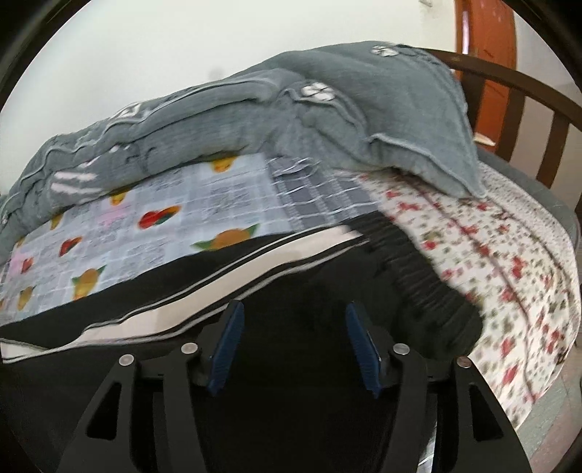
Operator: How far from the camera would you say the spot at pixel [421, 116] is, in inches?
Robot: Maybe 11.3 in.
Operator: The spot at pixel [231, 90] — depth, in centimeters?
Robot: Roughly 30.9 cm.
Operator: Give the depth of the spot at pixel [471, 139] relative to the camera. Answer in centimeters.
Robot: 29.0 cm from the camera.
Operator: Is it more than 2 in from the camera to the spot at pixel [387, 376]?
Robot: Yep.
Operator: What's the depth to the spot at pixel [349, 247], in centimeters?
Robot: Close to 16.8 cm.
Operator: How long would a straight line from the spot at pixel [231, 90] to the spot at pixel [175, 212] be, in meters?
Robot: The distance is about 0.233 m.
